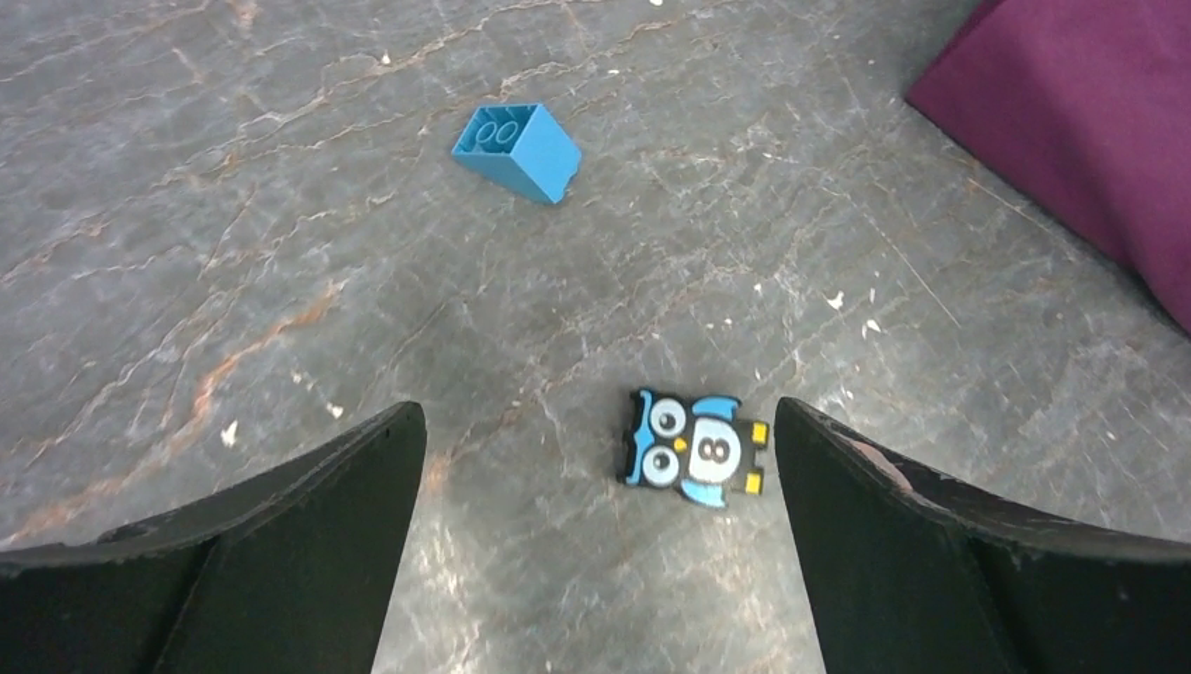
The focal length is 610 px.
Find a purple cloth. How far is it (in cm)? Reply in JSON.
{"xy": [1052, 87], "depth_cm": 29.6}
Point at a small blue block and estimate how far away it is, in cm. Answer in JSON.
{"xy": [514, 146], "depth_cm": 28.4}
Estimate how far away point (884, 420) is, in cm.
32.9
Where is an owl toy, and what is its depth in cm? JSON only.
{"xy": [697, 445], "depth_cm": 29.3}
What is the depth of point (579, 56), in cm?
33.9
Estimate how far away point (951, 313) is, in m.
0.35
